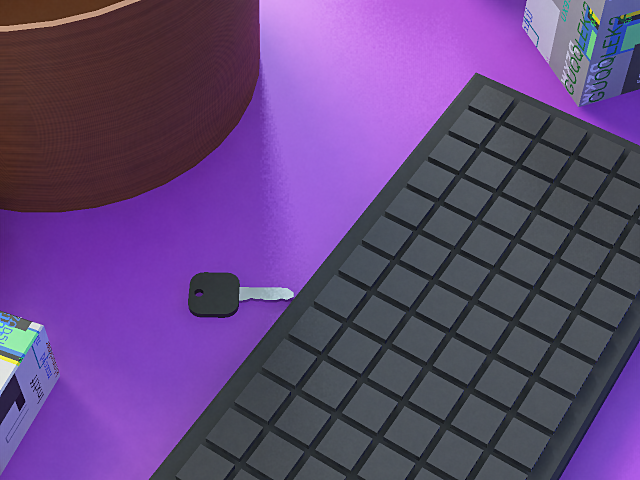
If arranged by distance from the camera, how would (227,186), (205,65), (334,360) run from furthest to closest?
(227,186)
(205,65)
(334,360)

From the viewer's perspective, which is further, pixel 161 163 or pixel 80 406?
pixel 161 163

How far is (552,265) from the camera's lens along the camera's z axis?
0.520 meters

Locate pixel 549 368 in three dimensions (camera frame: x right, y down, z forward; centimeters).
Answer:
(9.2, 5.1, 48.6)

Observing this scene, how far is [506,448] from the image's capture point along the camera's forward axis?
1.525ft

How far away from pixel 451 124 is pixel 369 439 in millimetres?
171

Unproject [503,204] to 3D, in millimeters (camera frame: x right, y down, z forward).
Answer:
(81, -16, 537)

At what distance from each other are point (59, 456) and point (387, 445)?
0.426 feet

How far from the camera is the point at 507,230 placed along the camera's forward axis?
52.8 cm

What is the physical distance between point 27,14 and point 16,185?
0.425 feet

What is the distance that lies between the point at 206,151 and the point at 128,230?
0.055 metres

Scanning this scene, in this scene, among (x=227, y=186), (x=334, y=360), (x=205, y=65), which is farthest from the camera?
(x=227, y=186)

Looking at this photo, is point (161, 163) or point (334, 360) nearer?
point (334, 360)

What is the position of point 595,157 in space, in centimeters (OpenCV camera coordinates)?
(12.5, -3.8, 55.3)

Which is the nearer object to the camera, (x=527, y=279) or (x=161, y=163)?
(x=527, y=279)

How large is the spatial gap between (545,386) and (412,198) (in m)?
0.106

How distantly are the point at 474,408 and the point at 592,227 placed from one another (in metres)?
0.107

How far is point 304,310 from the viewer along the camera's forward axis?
506mm

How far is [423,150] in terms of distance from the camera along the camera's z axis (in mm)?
559

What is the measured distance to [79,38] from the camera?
0.472 metres

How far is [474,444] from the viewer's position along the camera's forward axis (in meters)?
0.469

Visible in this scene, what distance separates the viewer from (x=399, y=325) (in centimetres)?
50.2

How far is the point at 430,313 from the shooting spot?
502 mm
